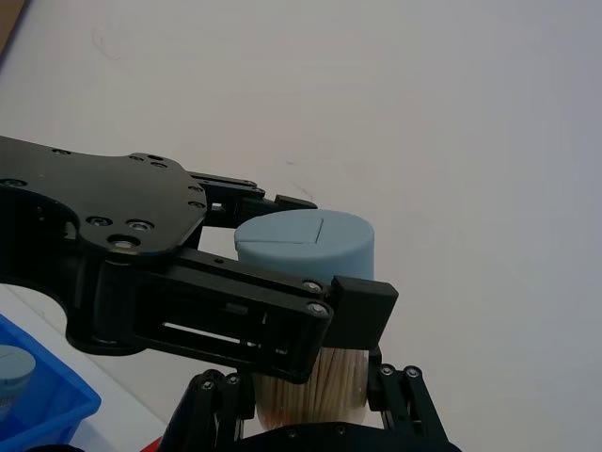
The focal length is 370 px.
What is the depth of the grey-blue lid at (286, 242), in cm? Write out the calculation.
Actual span ≈ 4.1 cm
Endpoints: (235, 238), (373, 251)
Span in pixels = √((373 − 235)² + (251 − 238)²) = 139 px
Distance from the camera = focal length × actual span ÷ span in pixels = 370 × 4.1 ÷ 139 = 10.9 cm
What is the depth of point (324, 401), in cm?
11.8
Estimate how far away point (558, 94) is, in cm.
37.8
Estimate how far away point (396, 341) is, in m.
0.40
